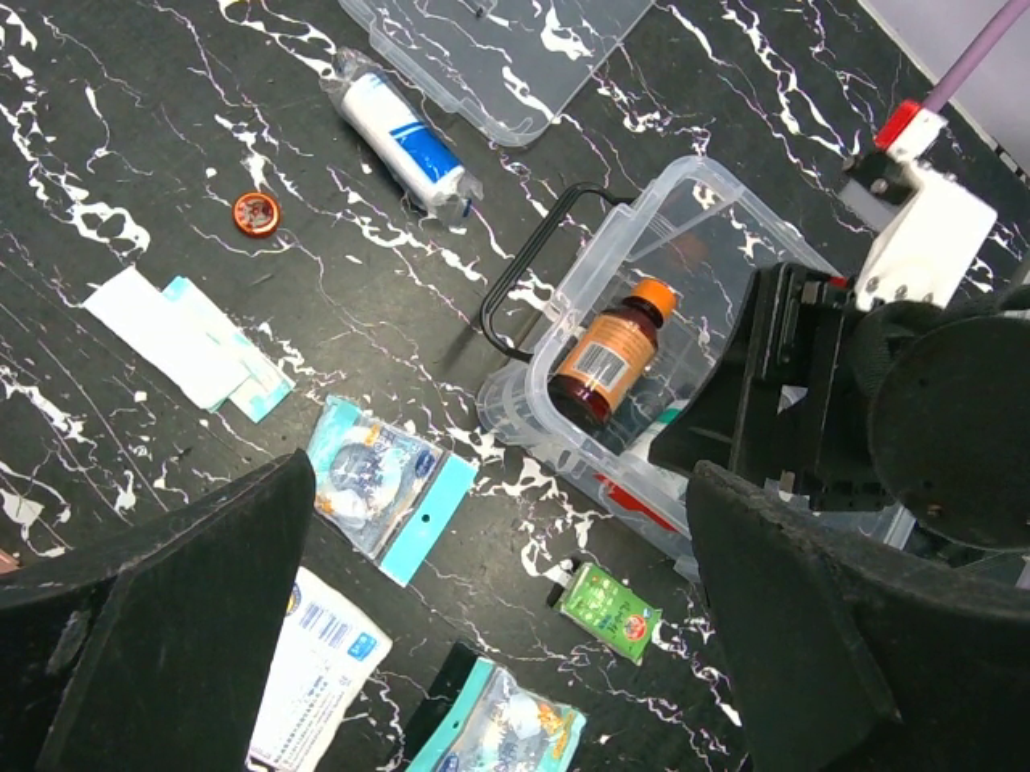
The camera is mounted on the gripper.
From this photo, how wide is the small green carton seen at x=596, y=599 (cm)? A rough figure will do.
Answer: ~3 cm.
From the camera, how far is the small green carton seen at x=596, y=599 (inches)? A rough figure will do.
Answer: ~15 in.
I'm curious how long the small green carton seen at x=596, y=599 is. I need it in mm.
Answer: ~61 mm.
